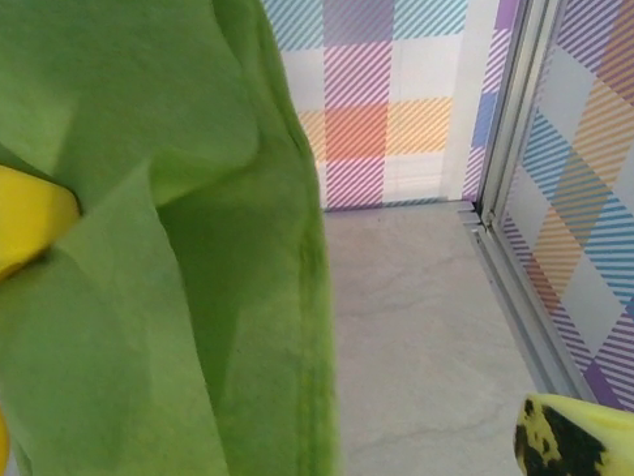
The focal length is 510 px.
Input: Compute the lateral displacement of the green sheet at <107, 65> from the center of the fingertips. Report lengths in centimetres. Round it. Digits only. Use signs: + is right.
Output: -4
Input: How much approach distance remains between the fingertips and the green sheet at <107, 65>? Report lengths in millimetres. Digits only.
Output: 73
